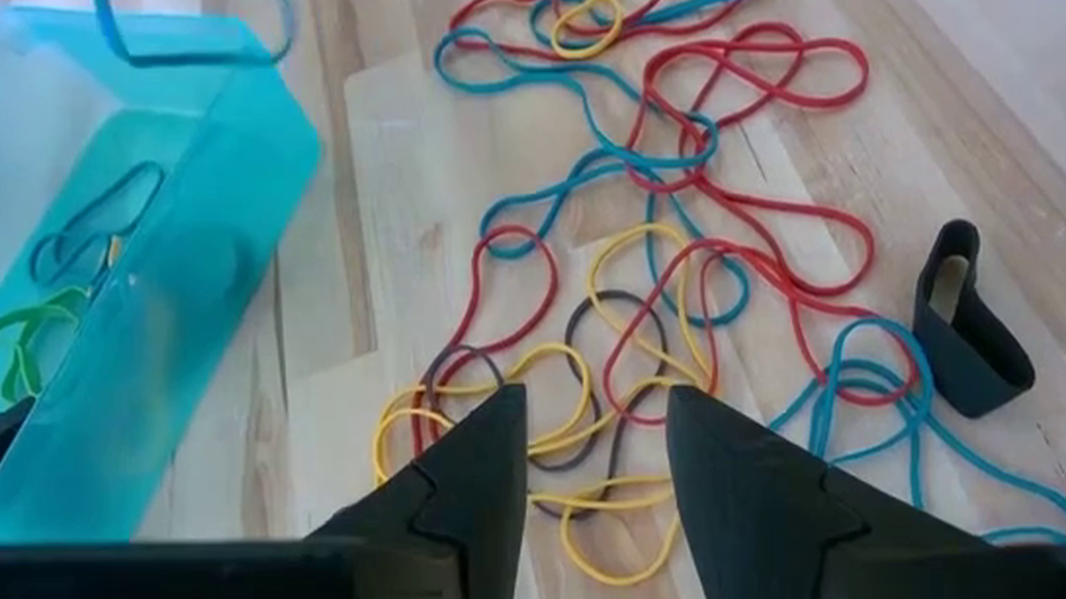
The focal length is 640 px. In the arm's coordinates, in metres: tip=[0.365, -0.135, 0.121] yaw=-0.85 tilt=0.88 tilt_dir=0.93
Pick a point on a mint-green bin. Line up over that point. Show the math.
Mint-green bin: at (42, 118)
Going straight down, the gripper lands at: (655, 521)
Error right in the picture ≈ -0.329 m
Error up in the picture ≈ 0.230 m
Picture right, in the arm's axes = (cos(yaw), sin(yaw)) = (cos(-0.85), sin(-0.85)) = (0.660, -0.751)
Picture up, in the arm's axes = (-sin(yaw), cos(yaw)) = (0.751, 0.660)
Move = error right × picture right + error up × picture up = -0.329 × (0.660, -0.751) + 0.230 × (0.751, 0.660) = (-0.044, 0.399) m
Goal = tip + move = (0.365, -0.135) + (-0.044, 0.399) = (0.321, 0.264) m
Distance to move = √((-0.044)² + 0.399²) = 0.401 m
Lined up to begin with (within 0.02 m)? 0.401 ≥ 0.02, so no
